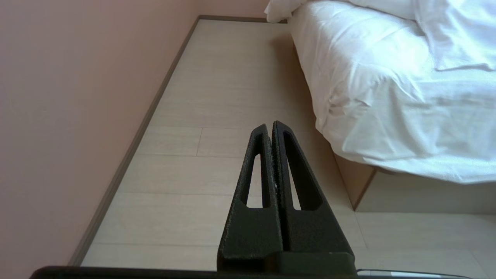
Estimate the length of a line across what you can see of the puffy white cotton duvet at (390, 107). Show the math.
True size ≈ 41.1 cm
Opposite edges: (376, 165), (412, 21)
Apparent size = √((412 − 376)² + (165 − 21)²) = 148 px
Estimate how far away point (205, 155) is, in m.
1.071
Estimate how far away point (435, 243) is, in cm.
81.9
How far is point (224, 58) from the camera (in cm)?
184.2
